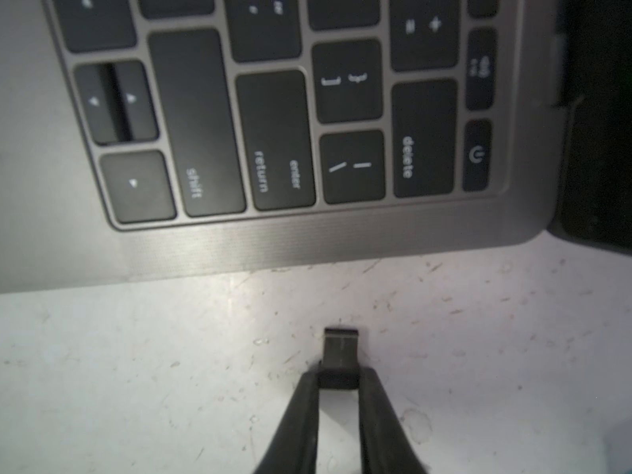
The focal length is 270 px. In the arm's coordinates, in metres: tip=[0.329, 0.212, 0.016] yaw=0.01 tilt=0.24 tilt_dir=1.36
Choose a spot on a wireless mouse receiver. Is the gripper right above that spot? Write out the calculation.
Wireless mouse receiver: pixel (341, 350)
Spot straight below the gripper: (336, 385)
Offset right in the image ~ 0.001 m
Offset up in the image ~ 0.012 m
Image right, in the arm's axes = (cos(yaw), sin(yaw)) = (cos(0.01), sin(0.01)) = (1.000, 0.010)
Image up, in the arm's axes = (-sin(yaw), cos(yaw)) = (-0.010, 1.000)
Move = offset right * image right + offset up * image up = 0.001 * (1.000, 0.010) + 0.012 * (-0.010, 1.000) = (0.001, 0.012) m
Target = tip + move = (0.329, 0.212) + (0.001, 0.012) = (0.330, 0.224) m
Length of the move = sqrt(0.001**2 + 0.012**2) = 0.012 m
Lined up (within 0.02 m)? 0.012 < 0.02, so yes
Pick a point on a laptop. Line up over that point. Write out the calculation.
Laptop: pixel (247, 243)
Spot straight below the gripper: (336, 385)
Offset right in the image ~ -0.026 m
Offset up in the image ~ 0.050 m
Image right, in the arm's axes = (cos(yaw), sin(yaw)) = (cos(0.01), sin(0.01)) = (1.000, 0.010)
Image up, in the arm's axes = (-sin(yaw), cos(yaw)) = (-0.010, 1.000)
Move = offset right * image right + offset up * image up = -0.026 * (1.000, 0.010) + 0.050 * (-0.010, 1.000) = (-0.026, 0.050) m
Target = tip + move = (0.329, 0.212) + (-0.026, 0.050) = (0.303, 0.262) m
Length of the move = sqrt((-0.026)**2 + 0.050**2) = 0.056 m
Lined up before the move (within 0.02 m)? 0.056 >= 0.02, so no
